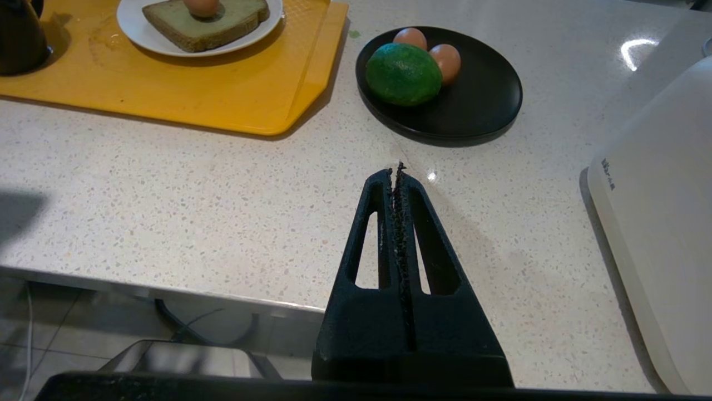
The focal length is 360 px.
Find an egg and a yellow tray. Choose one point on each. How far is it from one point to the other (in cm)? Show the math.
Egg: at (446, 54), depth ≈ 40.8 cm
Yellow tray: at (243, 91), depth ≈ 41.1 cm
Difference across the image ≈ 23.7 cm
Depth difference = 41.1 - 40.8 = 0.3 cm
Straight-line distance = sqrt(difference across the image^2 + depth difference^2) = sqrt(23.7^2 + 0.3^2) = 23.7 cm
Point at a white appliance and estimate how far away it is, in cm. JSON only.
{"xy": [651, 169], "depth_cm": 28.7}
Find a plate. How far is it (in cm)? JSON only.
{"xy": [134, 24], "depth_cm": 43.5}
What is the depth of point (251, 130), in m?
0.37
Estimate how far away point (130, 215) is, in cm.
31.8
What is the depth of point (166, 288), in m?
0.29
